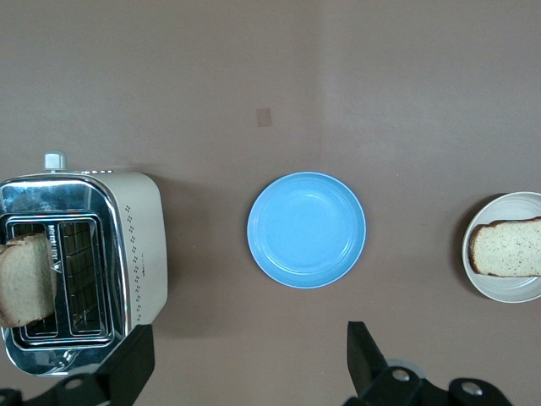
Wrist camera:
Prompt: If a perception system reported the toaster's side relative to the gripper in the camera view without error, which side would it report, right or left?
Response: Left

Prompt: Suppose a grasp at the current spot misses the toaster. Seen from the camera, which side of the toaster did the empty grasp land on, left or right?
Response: Right

